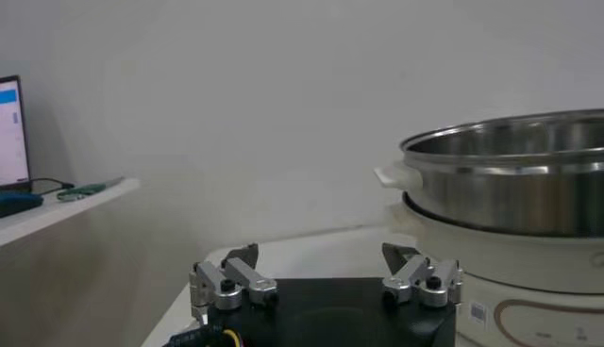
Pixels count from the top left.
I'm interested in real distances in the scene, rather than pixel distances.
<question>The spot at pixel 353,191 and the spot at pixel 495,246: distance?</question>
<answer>about 428 mm</answer>
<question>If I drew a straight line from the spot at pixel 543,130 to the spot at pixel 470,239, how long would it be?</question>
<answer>about 271 mm</answer>
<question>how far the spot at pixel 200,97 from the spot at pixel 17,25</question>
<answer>about 426 mm</answer>
